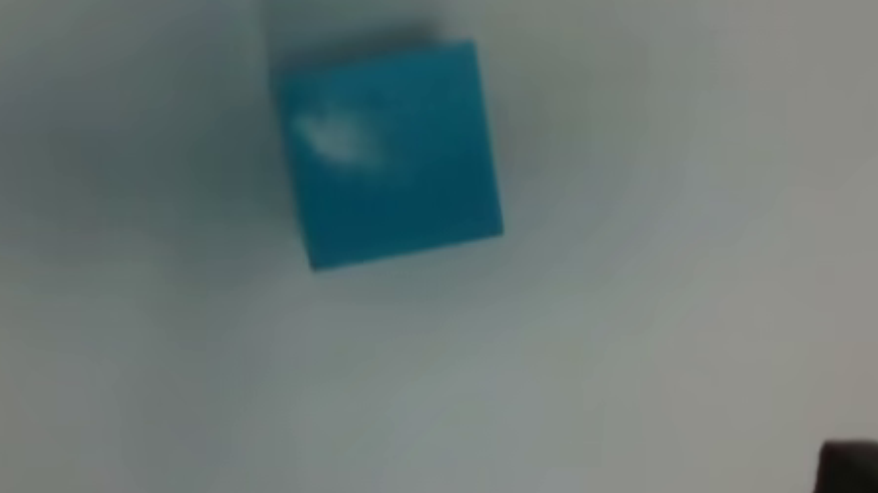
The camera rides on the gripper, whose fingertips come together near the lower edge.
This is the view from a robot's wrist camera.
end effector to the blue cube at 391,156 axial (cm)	12
